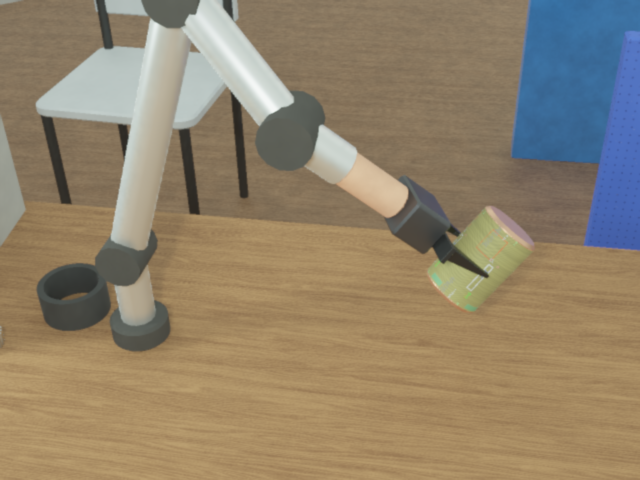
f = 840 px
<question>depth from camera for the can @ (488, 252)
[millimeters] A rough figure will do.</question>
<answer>roughly 939 millimeters</answer>
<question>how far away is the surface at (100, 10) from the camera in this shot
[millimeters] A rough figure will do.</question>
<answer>roughly 2366 millimeters</answer>
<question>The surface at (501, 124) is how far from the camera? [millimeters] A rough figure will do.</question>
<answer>roughly 2989 millimeters</answer>
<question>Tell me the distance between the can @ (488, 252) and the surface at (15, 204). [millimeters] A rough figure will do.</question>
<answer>roughly 828 millimeters</answer>
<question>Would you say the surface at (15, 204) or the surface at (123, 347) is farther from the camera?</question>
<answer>the surface at (15, 204)</answer>
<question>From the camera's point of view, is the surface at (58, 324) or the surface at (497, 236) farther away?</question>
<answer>the surface at (58, 324)</answer>
